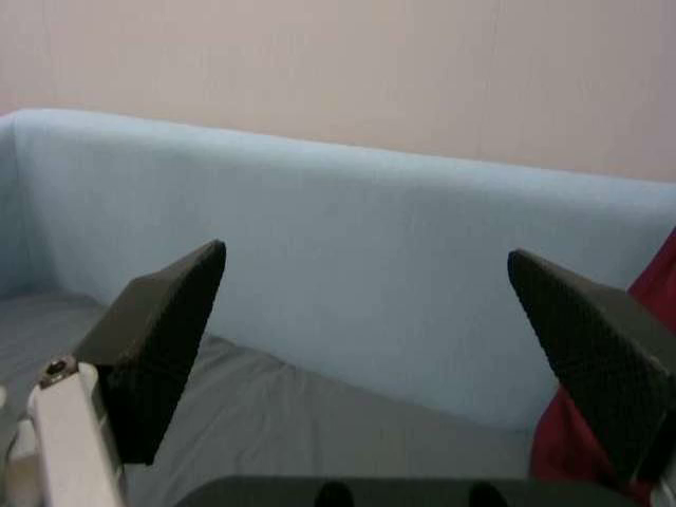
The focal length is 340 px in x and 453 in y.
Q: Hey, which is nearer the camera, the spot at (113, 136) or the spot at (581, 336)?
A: The spot at (581, 336).
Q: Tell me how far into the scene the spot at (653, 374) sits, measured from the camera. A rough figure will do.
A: 7 centimetres.
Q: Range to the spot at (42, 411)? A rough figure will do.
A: 6 centimetres.
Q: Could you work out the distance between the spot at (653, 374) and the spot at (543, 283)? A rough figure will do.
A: 4 centimetres.
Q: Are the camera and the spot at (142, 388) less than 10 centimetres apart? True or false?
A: True.
